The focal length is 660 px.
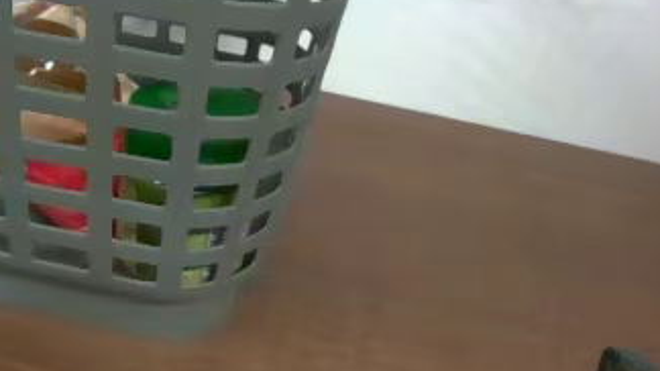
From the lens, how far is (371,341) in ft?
1.19

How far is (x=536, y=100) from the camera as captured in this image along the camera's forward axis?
0.62m

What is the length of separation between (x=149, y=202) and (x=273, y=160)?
0.06 m

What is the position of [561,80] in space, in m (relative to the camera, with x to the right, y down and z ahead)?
(0.204, -0.095, 0.611)

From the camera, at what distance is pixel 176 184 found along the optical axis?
0.863 ft

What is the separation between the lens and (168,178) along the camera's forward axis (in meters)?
0.26

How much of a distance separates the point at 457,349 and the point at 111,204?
206 mm

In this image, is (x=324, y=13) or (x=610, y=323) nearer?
(x=324, y=13)

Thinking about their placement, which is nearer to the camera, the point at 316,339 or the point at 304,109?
the point at 304,109

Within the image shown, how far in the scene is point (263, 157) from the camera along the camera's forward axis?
0.899 feet

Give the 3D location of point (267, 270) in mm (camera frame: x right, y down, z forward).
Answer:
(-38, 50, 394)

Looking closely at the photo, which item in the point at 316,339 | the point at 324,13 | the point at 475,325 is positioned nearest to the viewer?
the point at 324,13

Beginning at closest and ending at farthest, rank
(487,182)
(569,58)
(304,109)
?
(304,109) < (487,182) < (569,58)

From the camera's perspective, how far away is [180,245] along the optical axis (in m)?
0.29

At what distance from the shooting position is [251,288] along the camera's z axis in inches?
14.86

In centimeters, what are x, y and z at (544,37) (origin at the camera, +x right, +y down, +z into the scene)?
(18.5, -12.9, 59.1)

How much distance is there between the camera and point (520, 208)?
0.52 m

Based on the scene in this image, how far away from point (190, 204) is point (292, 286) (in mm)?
130

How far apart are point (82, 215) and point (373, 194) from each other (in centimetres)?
24.6

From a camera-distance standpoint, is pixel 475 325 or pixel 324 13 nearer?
pixel 324 13

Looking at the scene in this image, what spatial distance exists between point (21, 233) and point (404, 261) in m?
0.24

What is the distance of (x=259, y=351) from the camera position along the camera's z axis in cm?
34.0

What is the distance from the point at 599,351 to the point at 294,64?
10.42 inches
